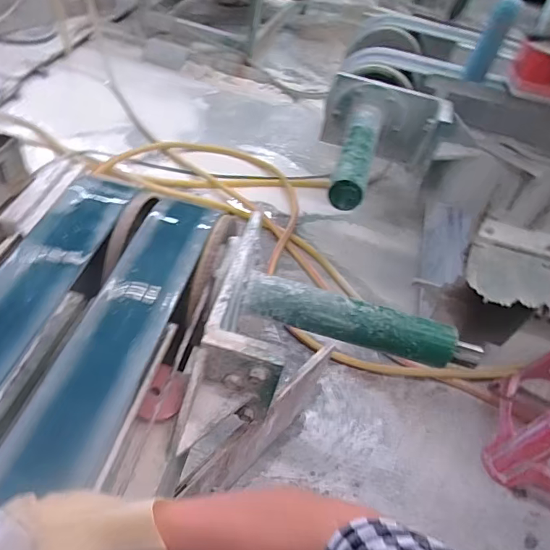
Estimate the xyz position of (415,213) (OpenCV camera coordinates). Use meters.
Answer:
(0.654, -0.283, 2.217)

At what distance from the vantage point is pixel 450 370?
1589 mm

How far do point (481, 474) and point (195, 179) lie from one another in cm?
165.0

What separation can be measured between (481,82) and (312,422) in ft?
3.662

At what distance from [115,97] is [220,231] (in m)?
2.205

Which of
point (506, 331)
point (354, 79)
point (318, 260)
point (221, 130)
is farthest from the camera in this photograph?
point (221, 130)

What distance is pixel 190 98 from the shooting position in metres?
2.708

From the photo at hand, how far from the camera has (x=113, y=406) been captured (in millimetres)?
555

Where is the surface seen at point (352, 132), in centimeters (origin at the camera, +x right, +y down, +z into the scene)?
(21.1, -39.6, 131.7)

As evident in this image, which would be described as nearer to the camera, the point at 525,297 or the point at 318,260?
the point at 525,297

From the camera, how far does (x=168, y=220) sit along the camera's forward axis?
81.1 cm

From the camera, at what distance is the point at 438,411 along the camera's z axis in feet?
4.962

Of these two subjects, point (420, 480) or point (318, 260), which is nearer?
point (420, 480)

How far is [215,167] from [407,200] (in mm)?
942

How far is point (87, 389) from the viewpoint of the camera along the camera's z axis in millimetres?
562

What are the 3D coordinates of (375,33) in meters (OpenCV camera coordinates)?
(0.324, -0.790, 1.585)

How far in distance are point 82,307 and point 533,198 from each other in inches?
53.77

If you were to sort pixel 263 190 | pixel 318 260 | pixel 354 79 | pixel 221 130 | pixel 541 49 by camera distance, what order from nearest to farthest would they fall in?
pixel 541 49, pixel 354 79, pixel 318 260, pixel 263 190, pixel 221 130

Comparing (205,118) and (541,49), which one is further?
(205,118)

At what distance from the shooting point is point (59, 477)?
1.585 ft

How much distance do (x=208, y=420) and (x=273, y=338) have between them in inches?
34.96

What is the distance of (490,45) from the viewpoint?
1.302m

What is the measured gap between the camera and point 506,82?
1.329m
